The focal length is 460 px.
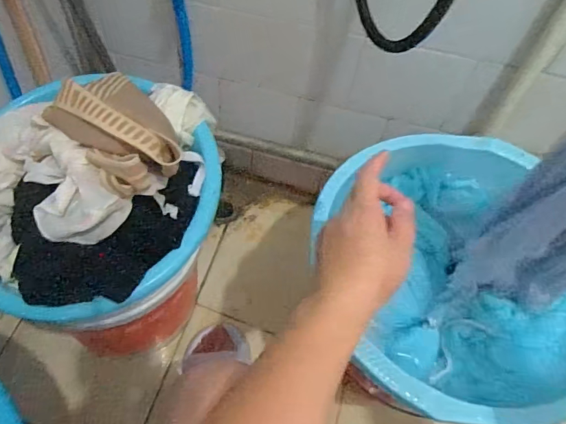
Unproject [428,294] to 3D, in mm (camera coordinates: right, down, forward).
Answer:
(171, 97, 614)

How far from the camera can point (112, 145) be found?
1.454 feet

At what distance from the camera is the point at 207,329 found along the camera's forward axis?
2.906 feet

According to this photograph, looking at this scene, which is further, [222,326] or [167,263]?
[222,326]

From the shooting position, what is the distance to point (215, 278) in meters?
0.941

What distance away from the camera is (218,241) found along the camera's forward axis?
0.972 metres

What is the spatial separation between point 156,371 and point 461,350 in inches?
19.74

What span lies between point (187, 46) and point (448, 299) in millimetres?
544

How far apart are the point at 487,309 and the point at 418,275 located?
0.084 metres

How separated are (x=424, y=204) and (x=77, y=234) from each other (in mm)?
474

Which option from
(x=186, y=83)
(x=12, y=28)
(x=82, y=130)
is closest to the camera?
(x=82, y=130)

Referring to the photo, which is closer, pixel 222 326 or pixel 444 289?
pixel 444 289

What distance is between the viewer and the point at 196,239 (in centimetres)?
52.5

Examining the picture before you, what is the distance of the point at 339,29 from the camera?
63.9 centimetres

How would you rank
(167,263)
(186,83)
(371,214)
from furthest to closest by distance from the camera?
(186,83) → (167,263) → (371,214)

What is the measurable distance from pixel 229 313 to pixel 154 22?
22.58 inches

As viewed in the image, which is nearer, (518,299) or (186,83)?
(518,299)

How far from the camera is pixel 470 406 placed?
52.5 cm

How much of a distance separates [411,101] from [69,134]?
20.47 inches

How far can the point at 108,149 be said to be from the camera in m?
0.446

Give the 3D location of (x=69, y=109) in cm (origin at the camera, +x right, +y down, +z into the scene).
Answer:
(-22.8, -10.8, 44.7)

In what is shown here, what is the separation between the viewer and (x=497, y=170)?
64.9 centimetres

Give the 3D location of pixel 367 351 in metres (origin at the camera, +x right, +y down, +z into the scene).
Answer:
(0.082, 0.143, 0.522)
